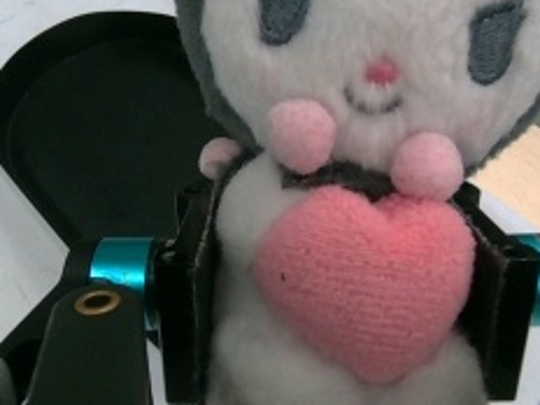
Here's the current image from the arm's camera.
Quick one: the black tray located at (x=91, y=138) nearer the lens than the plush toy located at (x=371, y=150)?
no
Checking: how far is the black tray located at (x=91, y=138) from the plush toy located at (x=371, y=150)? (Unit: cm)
roughly 29.7 cm
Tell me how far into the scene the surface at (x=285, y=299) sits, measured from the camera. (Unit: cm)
roughly 7.6 cm
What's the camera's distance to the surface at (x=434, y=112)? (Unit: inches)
roughly 2.9 in
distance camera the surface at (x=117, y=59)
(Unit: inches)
roughly 14.8 in
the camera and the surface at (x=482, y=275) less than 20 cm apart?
yes
